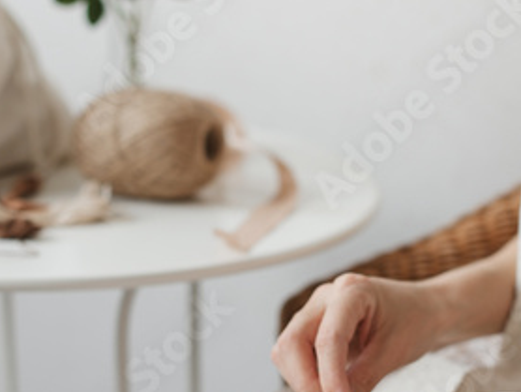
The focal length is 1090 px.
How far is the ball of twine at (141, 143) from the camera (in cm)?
98.3
